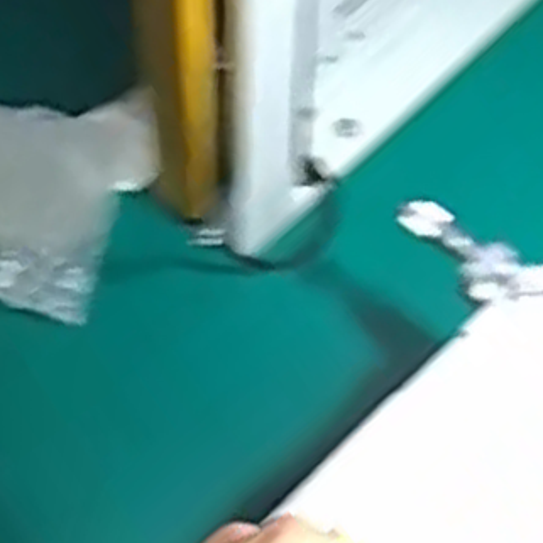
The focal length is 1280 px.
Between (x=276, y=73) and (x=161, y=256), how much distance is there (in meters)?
0.128

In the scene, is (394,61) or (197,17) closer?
(197,17)

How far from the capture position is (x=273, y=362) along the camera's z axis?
0.653 metres

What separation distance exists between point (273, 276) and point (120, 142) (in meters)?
0.111

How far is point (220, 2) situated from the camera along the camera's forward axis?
17.45 inches

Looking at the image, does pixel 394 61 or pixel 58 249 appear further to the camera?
pixel 394 61

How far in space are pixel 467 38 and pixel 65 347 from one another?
0.290 m

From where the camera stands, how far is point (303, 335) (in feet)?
2.140

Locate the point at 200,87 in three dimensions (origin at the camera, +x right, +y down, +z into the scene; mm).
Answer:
(-26, -67, 467)

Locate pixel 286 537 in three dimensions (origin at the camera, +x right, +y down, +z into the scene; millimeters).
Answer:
(4, 71, 342)

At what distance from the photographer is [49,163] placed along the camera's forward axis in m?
0.629

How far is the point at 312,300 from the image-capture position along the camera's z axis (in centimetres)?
65.2

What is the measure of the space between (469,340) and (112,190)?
0.221m

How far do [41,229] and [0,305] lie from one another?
4.7cm

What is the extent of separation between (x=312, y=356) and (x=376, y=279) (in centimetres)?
5.0

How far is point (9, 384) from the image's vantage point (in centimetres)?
64.8

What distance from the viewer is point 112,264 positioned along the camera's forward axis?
654 mm

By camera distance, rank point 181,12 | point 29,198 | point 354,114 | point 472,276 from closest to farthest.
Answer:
point 181,12 → point 472,276 → point 29,198 → point 354,114

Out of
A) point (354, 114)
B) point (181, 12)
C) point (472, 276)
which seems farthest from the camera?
point (354, 114)

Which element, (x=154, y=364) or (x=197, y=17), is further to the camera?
(x=154, y=364)

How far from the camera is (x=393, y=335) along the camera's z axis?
651 millimetres

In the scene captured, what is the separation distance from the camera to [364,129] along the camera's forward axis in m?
0.709

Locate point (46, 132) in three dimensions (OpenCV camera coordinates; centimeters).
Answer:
(-11.3, -7.0, 64.5)
